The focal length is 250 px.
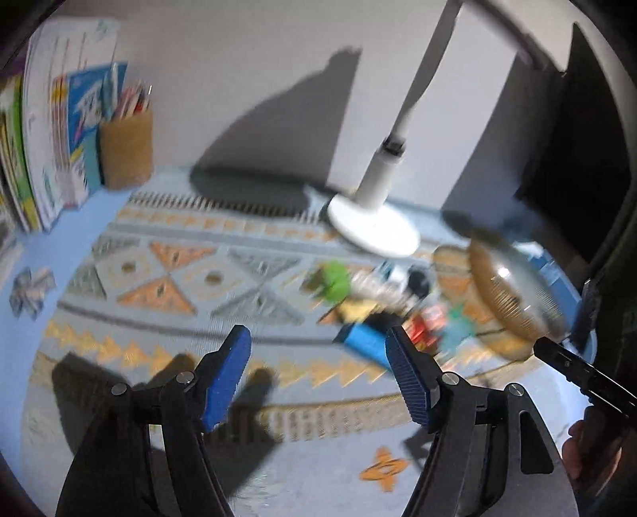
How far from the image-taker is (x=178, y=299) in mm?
201

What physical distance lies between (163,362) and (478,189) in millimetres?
631

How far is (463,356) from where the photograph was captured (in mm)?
247

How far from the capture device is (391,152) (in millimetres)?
322

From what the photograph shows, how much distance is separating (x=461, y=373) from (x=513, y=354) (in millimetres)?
145

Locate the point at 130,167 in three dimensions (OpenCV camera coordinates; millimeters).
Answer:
(-283, -150, 272)

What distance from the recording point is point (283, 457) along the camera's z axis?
0.134 meters

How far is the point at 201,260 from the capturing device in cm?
24.2

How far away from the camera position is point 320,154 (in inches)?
15.26

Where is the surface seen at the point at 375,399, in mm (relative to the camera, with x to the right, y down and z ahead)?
(52, 117, 187)

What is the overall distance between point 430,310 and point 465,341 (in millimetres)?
78

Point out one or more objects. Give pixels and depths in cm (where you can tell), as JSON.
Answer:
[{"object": "patterned mat", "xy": [179, 278], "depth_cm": 21.7}, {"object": "blue box", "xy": [364, 342], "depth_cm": 21.4}, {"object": "brown pen cup", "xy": [126, 151], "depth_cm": 25.0}, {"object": "bowl", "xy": [514, 294]}, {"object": "green toy", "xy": [335, 278], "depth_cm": 24.6}]

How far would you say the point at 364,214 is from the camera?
37.9cm

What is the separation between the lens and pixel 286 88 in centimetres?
29.9

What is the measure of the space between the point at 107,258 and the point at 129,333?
0.342 ft

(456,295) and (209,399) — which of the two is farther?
(456,295)

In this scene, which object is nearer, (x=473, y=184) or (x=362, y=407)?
(x=362, y=407)

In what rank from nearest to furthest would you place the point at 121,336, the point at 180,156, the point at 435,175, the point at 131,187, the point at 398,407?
the point at 121,336, the point at 398,407, the point at 131,187, the point at 180,156, the point at 435,175
